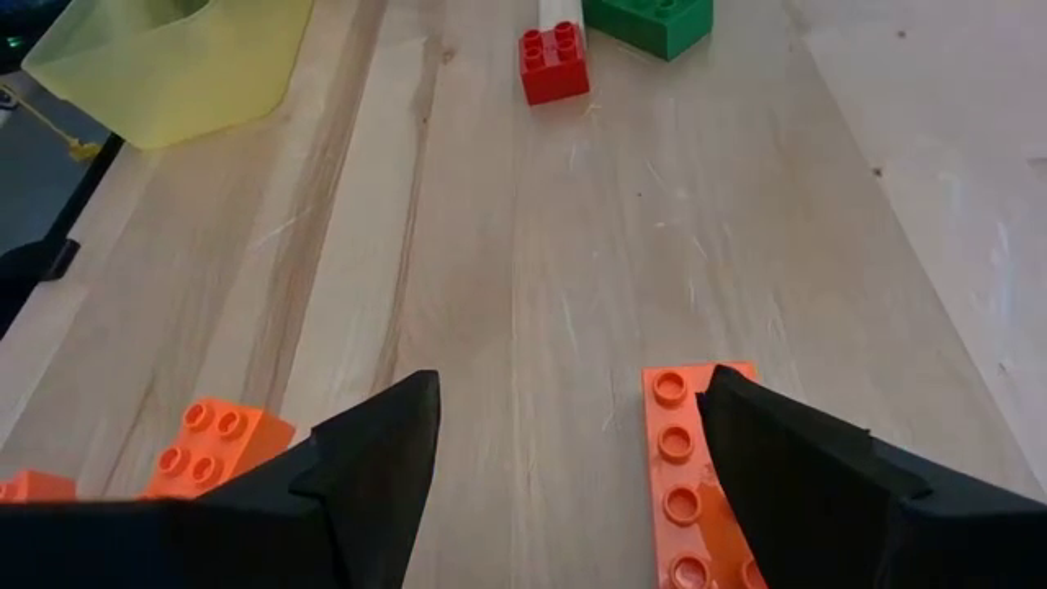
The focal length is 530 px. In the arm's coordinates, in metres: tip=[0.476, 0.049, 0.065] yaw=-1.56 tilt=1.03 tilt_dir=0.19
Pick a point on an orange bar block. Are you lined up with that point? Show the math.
Orange bar block: at (699, 540)
Spot straight below the gripper: (621, 483)
Gap right in the image ≈ 0.020 m
Gap up in the image ≈ -0.021 m
Image right, in the arm's axes = (cos(yaw), sin(yaw)) = (cos(-1.56), sin(-1.56)) = (0.011, -1.000)
Image up, in the arm's axes = (-sin(yaw), cos(yaw)) = (1.000, 0.011)
Move = gap right · image right + gap up · image up = 0.020 · (0.011, -1.000) + (-0.021) · (1.000, 0.011) = (-0.021, -0.020) m
New position = tip + move = (0.476, 0.049) + (-0.021, -0.020) = (0.455, 0.029) m
Length of the move = √((-0.021)² + (-0.020)²) = 0.029 m
Lined up (within 0.02 m)? 0.029 ≥ 0.02, so no
